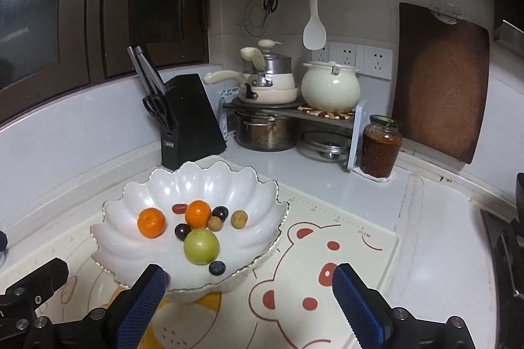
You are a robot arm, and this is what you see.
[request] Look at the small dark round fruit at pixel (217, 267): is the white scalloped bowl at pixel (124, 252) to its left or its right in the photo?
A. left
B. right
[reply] A
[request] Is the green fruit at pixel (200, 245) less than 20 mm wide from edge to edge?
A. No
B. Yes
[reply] A
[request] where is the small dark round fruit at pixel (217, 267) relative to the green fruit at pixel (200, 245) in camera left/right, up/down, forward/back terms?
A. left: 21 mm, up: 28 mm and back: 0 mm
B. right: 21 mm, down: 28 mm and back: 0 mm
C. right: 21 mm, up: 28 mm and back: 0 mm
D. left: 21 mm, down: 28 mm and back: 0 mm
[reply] B
